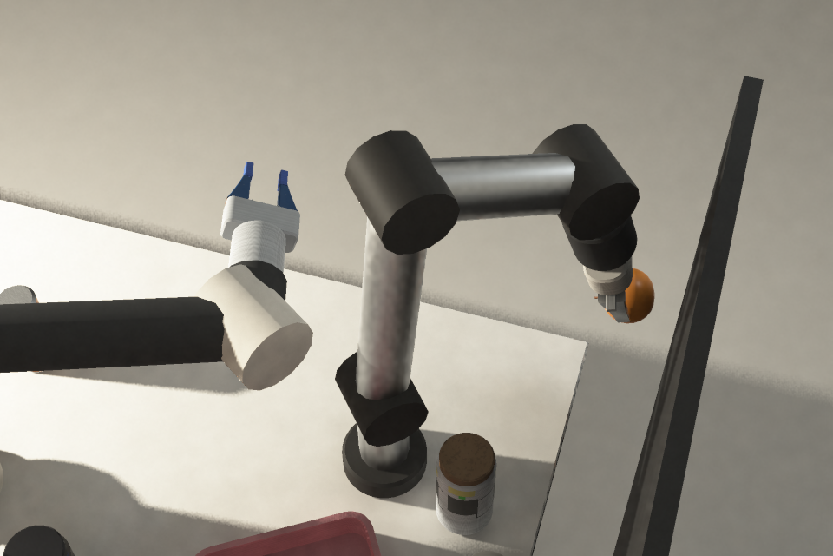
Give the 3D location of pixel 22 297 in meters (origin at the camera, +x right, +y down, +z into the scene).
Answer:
(-0.504, 0.025, 1.624)

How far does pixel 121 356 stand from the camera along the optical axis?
1.41 meters

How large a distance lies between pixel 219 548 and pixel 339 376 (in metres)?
0.25

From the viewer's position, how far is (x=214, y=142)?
10.409 ft

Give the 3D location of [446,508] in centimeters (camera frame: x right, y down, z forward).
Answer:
(3.6, 27.7, 152.2)

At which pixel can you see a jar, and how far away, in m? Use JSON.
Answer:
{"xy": [465, 483], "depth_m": 1.458}

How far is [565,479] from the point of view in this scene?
2.60m

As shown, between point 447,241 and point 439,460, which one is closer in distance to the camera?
point 439,460

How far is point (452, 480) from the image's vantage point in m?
1.46

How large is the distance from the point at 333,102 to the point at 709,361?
3.823 feet

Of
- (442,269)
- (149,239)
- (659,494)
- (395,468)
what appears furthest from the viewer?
(442,269)

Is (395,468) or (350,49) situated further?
(350,49)

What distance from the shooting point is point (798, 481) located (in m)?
2.60

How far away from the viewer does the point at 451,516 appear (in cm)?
152.9

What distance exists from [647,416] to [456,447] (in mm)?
1293

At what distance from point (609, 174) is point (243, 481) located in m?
0.65

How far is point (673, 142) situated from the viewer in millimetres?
3161

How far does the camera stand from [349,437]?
1.61 meters
